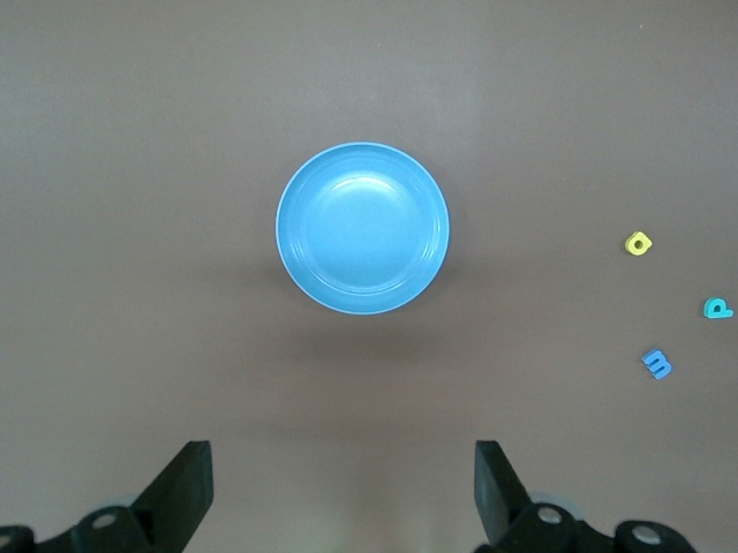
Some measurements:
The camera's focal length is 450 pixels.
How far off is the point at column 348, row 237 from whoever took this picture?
52.9cm.
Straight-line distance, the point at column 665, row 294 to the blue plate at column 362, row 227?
38.7cm.
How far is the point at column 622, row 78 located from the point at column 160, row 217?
55.3cm.
